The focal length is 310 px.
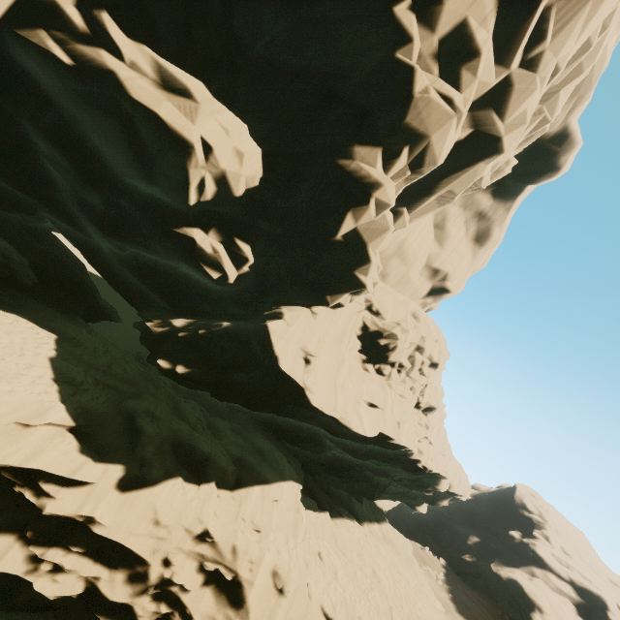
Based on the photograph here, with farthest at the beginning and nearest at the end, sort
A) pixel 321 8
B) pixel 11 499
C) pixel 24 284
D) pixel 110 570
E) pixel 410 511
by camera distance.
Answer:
pixel 410 511
pixel 24 284
pixel 321 8
pixel 110 570
pixel 11 499

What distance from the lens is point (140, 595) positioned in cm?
975

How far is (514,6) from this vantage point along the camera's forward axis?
12.1 meters

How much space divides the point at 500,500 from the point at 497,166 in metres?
68.7

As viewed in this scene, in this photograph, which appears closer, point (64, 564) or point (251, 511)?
point (64, 564)

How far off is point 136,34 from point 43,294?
11979 millimetres

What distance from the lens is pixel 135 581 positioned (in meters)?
9.86

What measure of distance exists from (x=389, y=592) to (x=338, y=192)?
19.9 meters

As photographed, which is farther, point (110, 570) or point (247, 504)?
point (247, 504)

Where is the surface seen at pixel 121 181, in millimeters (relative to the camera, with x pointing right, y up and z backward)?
(-7213, 4914, -11867)

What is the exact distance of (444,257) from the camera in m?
27.1

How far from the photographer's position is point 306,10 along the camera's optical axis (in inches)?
445

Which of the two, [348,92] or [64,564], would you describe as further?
[348,92]

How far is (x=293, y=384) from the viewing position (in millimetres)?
11898

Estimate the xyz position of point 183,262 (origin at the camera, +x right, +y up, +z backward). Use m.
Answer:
(-5.46, 2.07, -13.40)

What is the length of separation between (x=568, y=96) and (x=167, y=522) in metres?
30.0

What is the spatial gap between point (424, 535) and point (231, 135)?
72751 millimetres

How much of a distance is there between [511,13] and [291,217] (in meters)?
11.7

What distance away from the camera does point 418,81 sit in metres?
11.5

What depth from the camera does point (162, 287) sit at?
1577cm

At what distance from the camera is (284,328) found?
524 inches

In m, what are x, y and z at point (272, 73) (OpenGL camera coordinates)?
(-1.45, 9.23, -12.08)

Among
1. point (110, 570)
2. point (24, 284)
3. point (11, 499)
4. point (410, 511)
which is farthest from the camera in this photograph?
point (410, 511)
